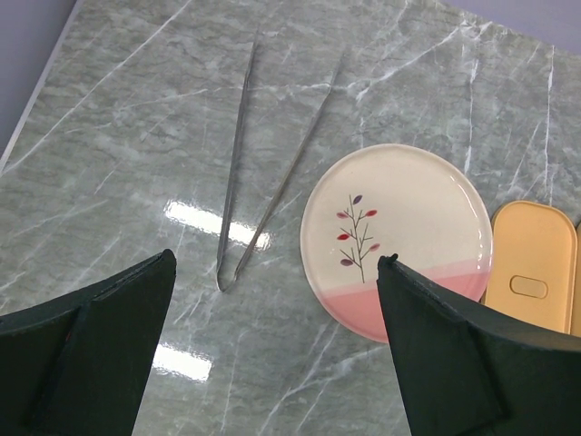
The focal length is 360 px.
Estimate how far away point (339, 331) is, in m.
0.366
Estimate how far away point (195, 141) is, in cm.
37.5
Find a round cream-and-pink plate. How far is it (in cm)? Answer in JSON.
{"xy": [390, 199], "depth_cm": 38.2}
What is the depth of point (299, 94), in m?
0.394
